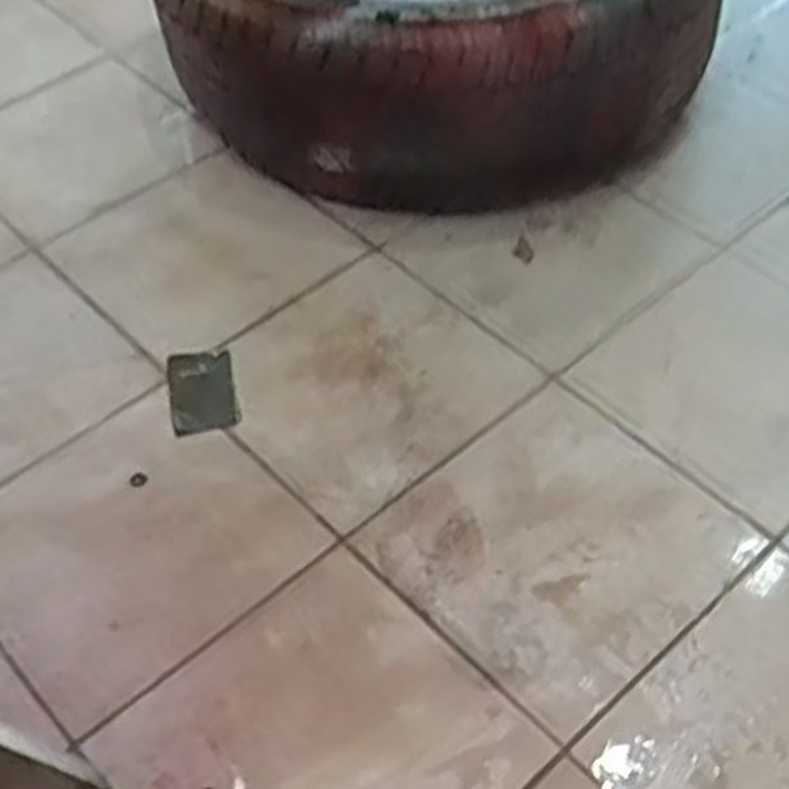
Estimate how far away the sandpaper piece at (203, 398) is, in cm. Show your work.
Endpoints: (196, 351), (207, 432)
Real size ≈ 8.9 cm
Size in the image = √((207 − 196)² + (432 − 351)²) = 82 px
Focal length ≈ 1050 px
Depth = focal length × real size / size in the image = 1050 × 8.9 / 82 = 114.0 cm
